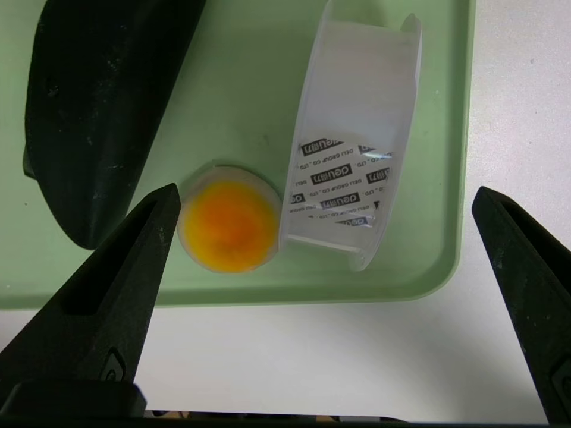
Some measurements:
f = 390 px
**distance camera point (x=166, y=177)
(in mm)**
248 mm

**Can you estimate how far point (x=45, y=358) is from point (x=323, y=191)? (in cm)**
9.1 cm

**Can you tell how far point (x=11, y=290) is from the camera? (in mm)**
319 mm

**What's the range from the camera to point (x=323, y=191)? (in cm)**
13.1 cm

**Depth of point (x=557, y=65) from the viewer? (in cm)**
19.0 cm

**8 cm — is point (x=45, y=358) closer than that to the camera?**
Yes

